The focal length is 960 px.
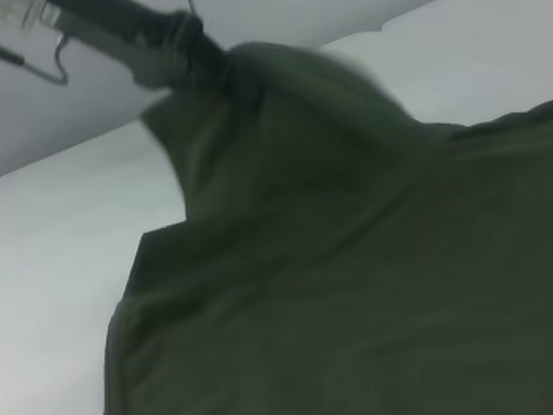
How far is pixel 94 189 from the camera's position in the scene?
73.6cm

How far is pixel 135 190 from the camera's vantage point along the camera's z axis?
709mm

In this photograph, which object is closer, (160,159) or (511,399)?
(511,399)

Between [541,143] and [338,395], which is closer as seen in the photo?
[338,395]

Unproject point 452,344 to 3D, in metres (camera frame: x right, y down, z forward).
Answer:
(0.078, 0.060, 0.436)

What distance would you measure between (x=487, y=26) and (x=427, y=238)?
369mm

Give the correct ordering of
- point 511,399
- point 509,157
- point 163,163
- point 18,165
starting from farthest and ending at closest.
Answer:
point 18,165 → point 163,163 → point 509,157 → point 511,399

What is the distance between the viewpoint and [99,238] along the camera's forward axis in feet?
2.132

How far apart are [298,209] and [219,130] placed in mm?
100

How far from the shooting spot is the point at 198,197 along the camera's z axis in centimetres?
64.6

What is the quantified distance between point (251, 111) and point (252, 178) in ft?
0.162

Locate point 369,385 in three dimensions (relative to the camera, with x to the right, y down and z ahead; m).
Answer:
(0.040, 0.077, 0.426)

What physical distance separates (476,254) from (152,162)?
0.331 meters

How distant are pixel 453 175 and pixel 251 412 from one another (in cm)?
21.5

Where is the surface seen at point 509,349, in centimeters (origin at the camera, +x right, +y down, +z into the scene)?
(9.9, 6.0, 42.4)

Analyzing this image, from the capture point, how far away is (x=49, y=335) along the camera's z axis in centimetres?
54.8

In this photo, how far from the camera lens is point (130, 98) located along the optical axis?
877mm

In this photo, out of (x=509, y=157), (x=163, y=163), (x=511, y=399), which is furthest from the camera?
(x=163, y=163)

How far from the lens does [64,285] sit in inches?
23.60

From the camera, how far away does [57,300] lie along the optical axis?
584mm

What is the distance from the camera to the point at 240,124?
65.4 cm

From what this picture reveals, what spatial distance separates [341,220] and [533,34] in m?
0.310

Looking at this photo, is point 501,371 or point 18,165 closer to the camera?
point 501,371
